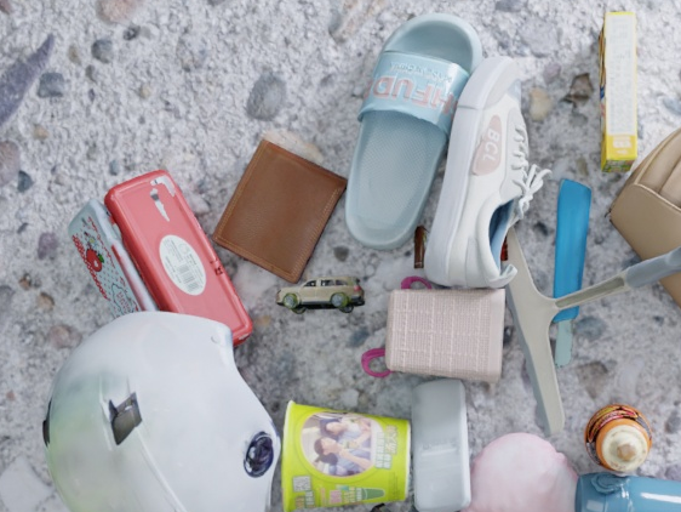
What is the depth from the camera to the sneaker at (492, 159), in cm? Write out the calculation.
Opposite edges: (511, 58), (459, 288)
Physical size across the line of sight ≈ 22.6 cm
Apparent size = √((511 - 459)² + (288 - 58)²) = 236 px
Focal length ≈ 1110 px
Depth = focal length × physical size / apparent size = 1110 × 22.6 / 236 = 106.3 cm
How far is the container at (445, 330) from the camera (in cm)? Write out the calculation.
Opposite edges: (386, 334), (503, 334)
Physical size across the line of sight ≈ 11.5 cm
Apparent size = 503 - 386 = 117 px
Depth = focal length × physical size / apparent size = 1110 × 11.5 / 117 = 109.1 cm
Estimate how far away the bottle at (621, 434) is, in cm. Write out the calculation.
Opposite edges: (617, 403), (617, 473)
Physical size across the line of sight ≈ 6.6 cm
Apparent size = 473 - 403 = 70 px
Depth = focal length × physical size / apparent size = 1110 × 6.6 / 70 = 104.7 cm
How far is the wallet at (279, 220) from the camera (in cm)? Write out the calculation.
Opposite edges: (304, 158), (251, 263)
Physical size across the line of sight ≈ 12.1 cm
Apparent size = √((304 - 251)² + (263 - 158)²) = 118 px
Depth = focal length × physical size / apparent size = 1110 × 12.1 / 118 = 113.8 cm
